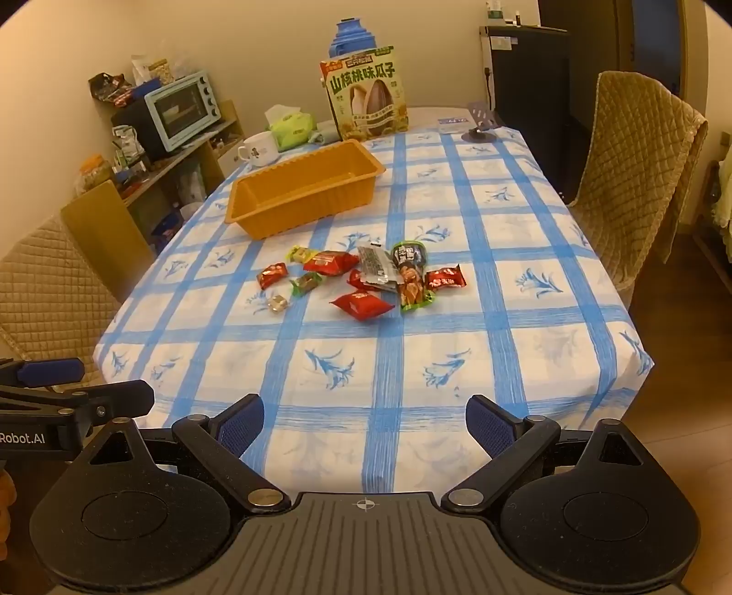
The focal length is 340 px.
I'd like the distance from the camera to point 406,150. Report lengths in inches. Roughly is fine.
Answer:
around 29 in
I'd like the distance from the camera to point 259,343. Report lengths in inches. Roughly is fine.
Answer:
around 16 in
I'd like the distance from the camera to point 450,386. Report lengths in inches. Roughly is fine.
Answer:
around 12 in
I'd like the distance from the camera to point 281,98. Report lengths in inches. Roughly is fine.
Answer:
around 54 in
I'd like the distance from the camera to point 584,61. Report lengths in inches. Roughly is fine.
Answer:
around 56 in
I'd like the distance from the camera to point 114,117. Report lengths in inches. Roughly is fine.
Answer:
around 40 in
